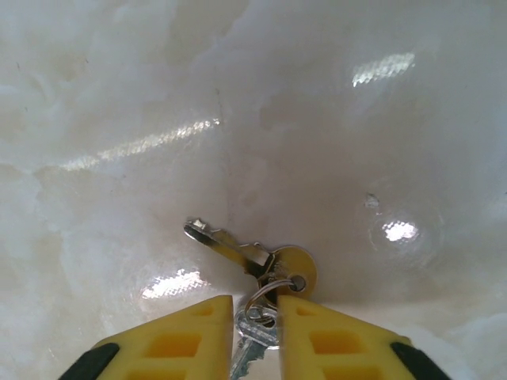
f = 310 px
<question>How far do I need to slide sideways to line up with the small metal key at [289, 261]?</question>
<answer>right: 0.010 m</answer>
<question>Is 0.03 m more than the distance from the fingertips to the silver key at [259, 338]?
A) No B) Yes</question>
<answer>B)</answer>
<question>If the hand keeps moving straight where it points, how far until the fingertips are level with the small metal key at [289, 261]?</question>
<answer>0.007 m</answer>
